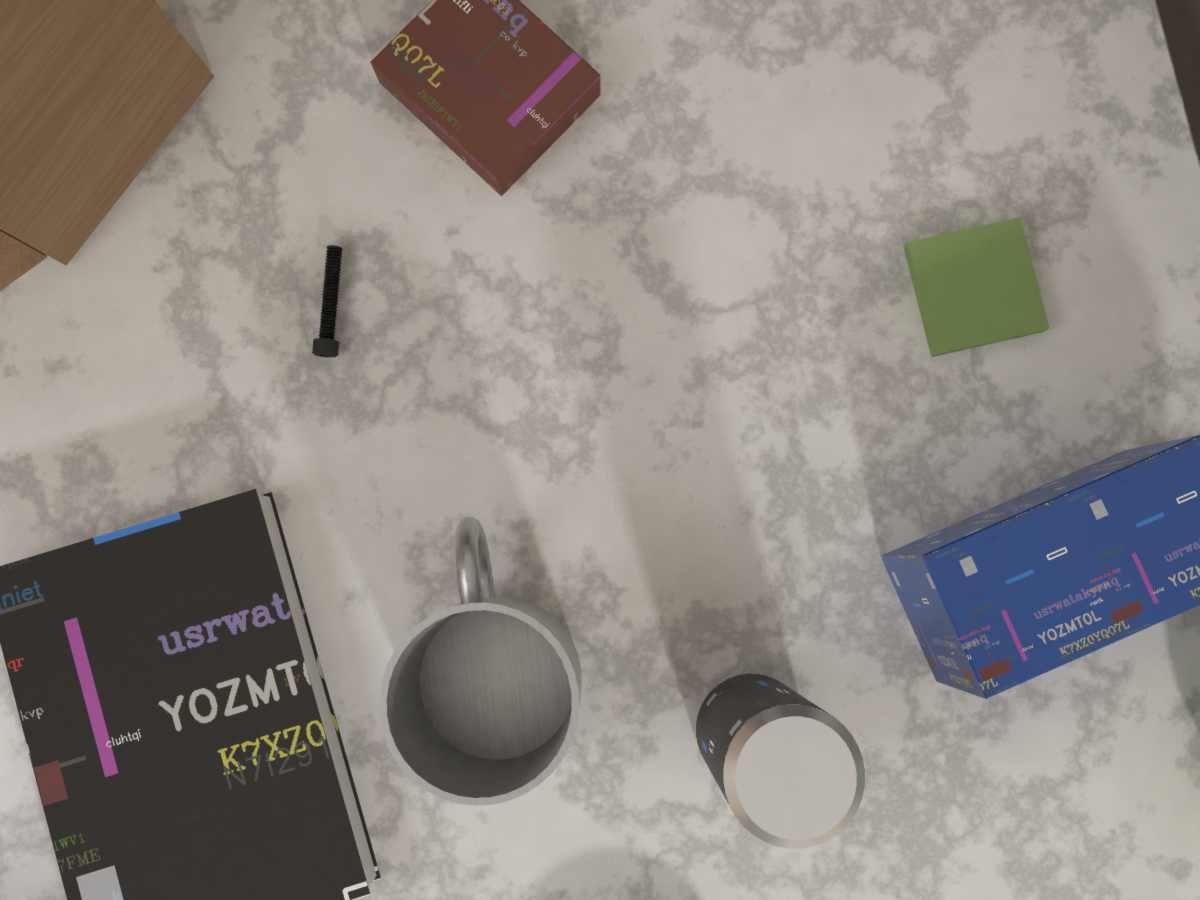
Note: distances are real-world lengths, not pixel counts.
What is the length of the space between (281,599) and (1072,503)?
0.352 m

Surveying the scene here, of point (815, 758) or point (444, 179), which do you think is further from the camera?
point (444, 179)

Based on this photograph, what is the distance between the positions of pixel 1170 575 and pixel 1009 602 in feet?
0.227

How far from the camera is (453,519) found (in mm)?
599

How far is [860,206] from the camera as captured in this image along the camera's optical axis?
0.614 metres

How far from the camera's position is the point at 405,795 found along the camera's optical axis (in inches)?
23.12

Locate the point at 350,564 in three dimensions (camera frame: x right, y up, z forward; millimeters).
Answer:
(-120, -55, 597)

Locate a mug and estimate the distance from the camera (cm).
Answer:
(481, 690), 58.8 cm

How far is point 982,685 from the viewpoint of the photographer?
20.35 inches

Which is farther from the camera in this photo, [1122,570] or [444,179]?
[444,179]

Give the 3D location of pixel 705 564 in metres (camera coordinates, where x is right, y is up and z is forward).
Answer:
(0.051, -0.055, 0.598)

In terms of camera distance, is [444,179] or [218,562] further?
[444,179]

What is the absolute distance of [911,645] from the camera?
595 millimetres

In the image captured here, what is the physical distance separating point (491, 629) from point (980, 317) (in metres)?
0.280

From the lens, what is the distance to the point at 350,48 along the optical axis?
2.033ft

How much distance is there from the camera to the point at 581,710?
59.1 centimetres

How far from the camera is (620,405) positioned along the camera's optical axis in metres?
0.604

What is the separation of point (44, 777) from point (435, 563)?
19.9 centimetres
